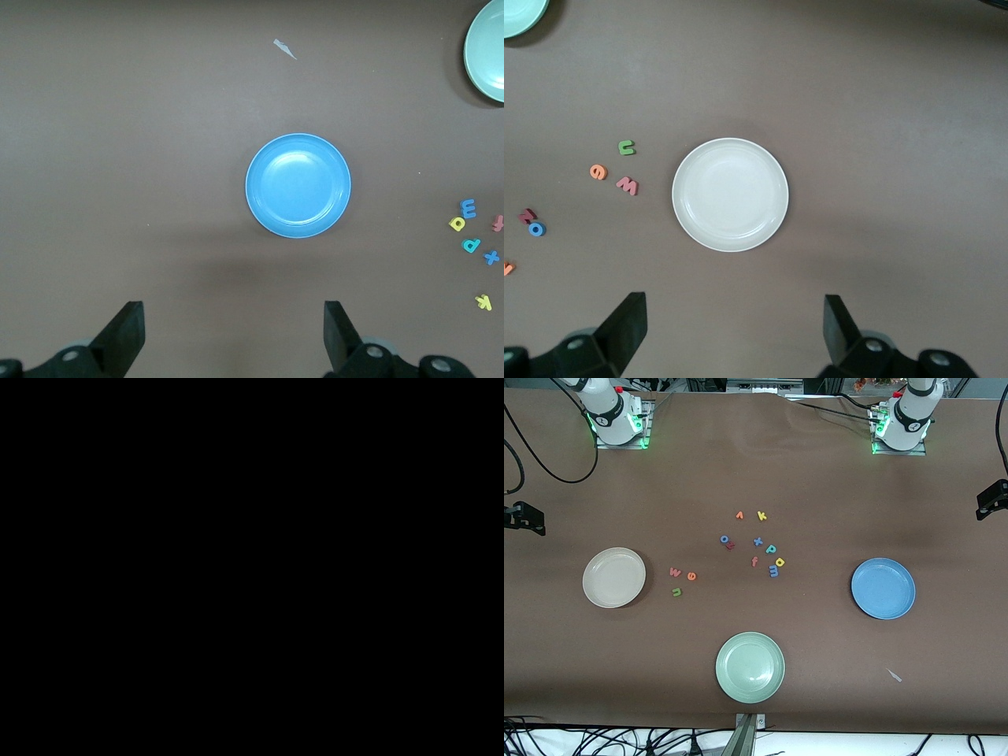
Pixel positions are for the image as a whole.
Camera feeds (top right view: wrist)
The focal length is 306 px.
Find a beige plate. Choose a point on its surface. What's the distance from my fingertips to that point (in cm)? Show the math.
Where the fingertips would meet: at (738, 301), depth ≈ 16.4 cm
Beige plate: at (730, 195), depth ≈ 53.8 cm
Ahead = object depth - fingertip depth = 53.8 - 16.4 = 37.4 cm
Right of the fingertips ≈ -3.8 cm
Down from the fingertips ≈ -5.0 cm
Total distance = √(ahead² + right² + down²) = √(37.4² + (-3.8)² + (-5.0)²) = 37.9 cm
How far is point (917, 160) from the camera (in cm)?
53.3
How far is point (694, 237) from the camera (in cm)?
53.9
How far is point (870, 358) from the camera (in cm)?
9.8
